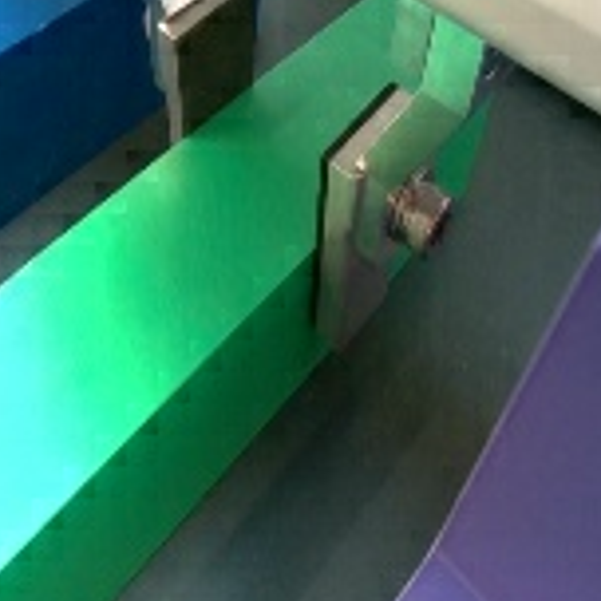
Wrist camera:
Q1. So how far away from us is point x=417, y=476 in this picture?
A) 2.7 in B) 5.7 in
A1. B)

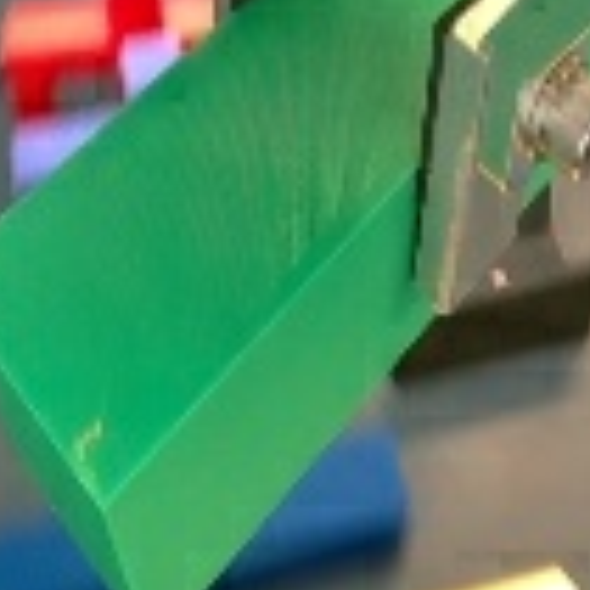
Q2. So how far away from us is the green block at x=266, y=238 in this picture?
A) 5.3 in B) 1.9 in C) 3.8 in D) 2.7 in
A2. A)

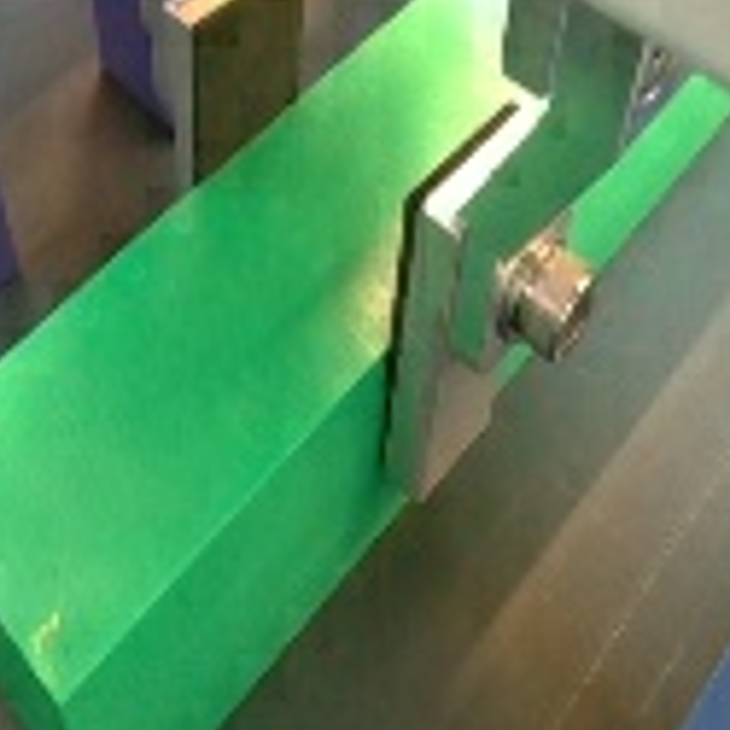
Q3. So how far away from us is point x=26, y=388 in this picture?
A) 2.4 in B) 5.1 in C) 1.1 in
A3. B)

